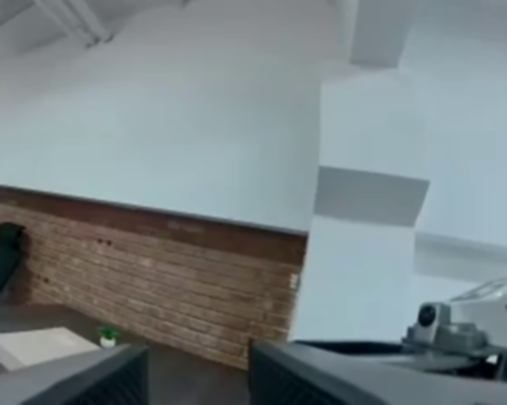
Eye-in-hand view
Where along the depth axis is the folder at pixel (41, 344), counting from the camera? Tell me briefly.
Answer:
Roughly 0.58 m.
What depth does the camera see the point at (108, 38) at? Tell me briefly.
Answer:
Roughly 1.72 m.
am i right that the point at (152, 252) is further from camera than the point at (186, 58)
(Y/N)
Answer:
N.
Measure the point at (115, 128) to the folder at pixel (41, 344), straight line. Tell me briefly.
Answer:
It comes to 1.25 m.
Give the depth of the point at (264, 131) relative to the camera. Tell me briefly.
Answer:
Estimated at 1.26 m.
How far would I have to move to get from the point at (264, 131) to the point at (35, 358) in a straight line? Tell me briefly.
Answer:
~1.28 m
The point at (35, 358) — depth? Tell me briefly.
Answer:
It's about 0.49 m away.
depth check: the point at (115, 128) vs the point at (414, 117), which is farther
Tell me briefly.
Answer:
That would be the point at (115, 128).
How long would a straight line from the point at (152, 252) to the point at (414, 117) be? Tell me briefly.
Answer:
Approximately 1.35 m.
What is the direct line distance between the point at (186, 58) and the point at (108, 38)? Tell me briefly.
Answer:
The distance is about 0.92 m.
